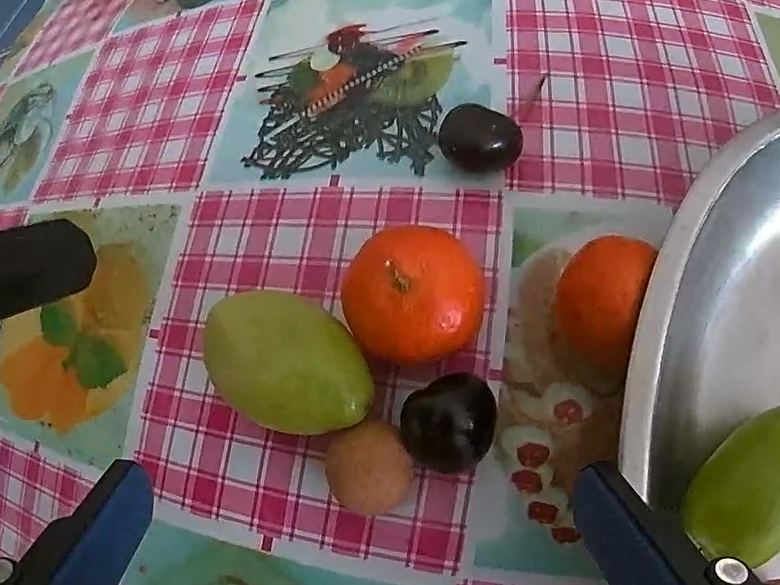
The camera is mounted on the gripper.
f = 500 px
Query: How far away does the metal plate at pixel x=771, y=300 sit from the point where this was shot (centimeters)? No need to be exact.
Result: It's 12 centimeters away.
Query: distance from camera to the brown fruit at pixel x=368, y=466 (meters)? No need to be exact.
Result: It's roughly 0.13 meters from the lens.
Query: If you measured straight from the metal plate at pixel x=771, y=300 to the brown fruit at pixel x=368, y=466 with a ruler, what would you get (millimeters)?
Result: About 142 millimeters apart.
